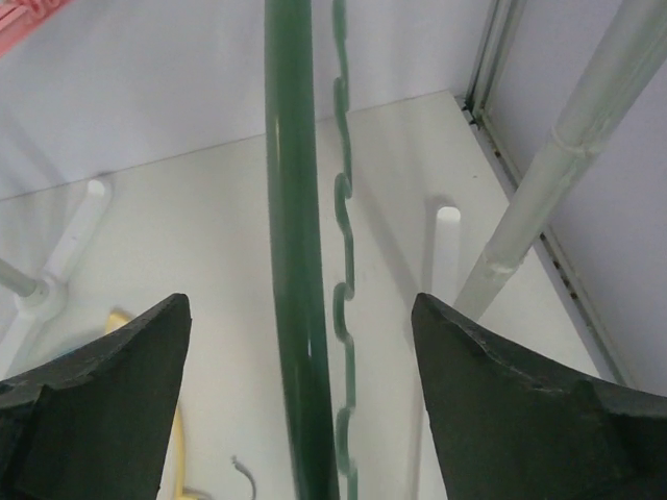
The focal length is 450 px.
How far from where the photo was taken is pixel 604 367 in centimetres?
51.3

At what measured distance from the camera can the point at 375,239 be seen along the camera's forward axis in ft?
1.945

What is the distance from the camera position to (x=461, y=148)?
652 millimetres

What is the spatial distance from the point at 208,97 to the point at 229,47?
81 millimetres

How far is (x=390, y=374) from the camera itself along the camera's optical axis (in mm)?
512

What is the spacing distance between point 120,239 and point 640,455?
655 millimetres

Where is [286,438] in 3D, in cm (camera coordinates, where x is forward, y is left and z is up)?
(48.6, 5.3, -20.5)

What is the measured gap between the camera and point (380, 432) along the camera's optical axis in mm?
484

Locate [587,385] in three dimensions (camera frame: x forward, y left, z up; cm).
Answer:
(7.9, -4.3, -2.3)

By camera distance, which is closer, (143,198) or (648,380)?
(648,380)

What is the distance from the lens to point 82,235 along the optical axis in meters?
0.611

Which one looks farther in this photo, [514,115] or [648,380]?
[514,115]

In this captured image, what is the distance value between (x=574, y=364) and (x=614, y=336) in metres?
0.066

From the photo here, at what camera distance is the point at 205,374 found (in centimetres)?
52.1

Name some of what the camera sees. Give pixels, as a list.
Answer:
- green hanger (294,261)

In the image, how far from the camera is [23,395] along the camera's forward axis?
65 mm

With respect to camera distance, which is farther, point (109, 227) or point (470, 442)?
point (109, 227)

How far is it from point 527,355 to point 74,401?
0.087 metres
